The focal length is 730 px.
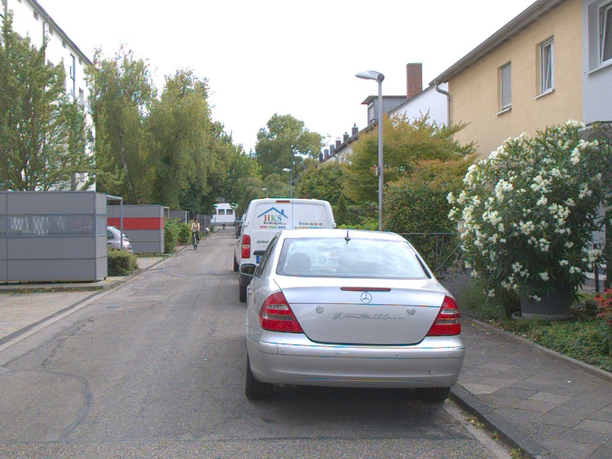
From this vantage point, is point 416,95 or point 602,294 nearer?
point 602,294

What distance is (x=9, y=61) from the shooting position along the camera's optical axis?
2130 centimetres

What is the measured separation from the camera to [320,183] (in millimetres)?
35417

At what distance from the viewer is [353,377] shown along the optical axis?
5.44 m

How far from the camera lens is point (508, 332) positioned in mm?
9205

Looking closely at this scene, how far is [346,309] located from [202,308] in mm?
7660

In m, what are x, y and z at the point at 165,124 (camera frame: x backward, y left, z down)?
(-46.78, 9.14, -6.50)

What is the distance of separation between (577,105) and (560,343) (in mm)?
8771

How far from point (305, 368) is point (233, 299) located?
362 inches

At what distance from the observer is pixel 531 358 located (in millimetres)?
7819

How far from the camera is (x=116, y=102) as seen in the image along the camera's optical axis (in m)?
48.5

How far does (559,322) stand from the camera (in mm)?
8749

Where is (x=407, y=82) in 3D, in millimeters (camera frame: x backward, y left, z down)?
(-39297, -5459, -7525)

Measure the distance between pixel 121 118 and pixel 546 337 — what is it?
43353 mm

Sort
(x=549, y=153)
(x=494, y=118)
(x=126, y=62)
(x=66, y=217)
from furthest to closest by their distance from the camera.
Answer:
1. (x=126, y=62)
2. (x=494, y=118)
3. (x=66, y=217)
4. (x=549, y=153)

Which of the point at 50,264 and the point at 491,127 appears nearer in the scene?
the point at 50,264

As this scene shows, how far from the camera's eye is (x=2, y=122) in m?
21.5

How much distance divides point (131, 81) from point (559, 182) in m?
43.0

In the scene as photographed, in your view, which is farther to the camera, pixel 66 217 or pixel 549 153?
pixel 66 217

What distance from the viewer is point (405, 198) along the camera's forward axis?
50.1ft

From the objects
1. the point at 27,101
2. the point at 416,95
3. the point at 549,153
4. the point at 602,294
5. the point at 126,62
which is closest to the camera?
the point at 602,294

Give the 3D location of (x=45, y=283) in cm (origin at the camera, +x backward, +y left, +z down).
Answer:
(-1888, 686, 136)

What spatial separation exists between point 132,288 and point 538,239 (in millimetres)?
11220
